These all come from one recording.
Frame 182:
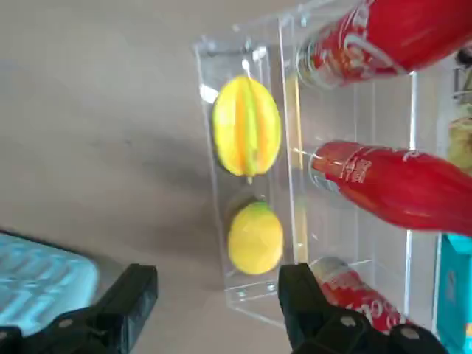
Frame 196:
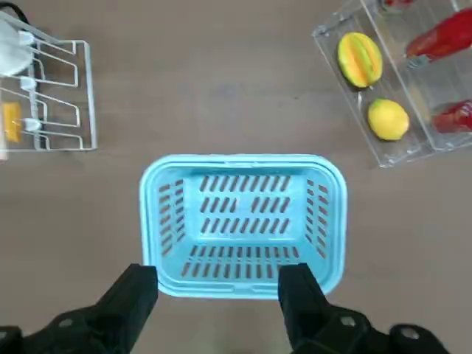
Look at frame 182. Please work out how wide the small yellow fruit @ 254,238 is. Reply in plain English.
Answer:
I'd put it at 6.3 cm.
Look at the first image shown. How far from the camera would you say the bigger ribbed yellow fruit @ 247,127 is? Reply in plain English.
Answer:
The camera is 27.7 cm from the bigger ribbed yellow fruit @ 247,127.
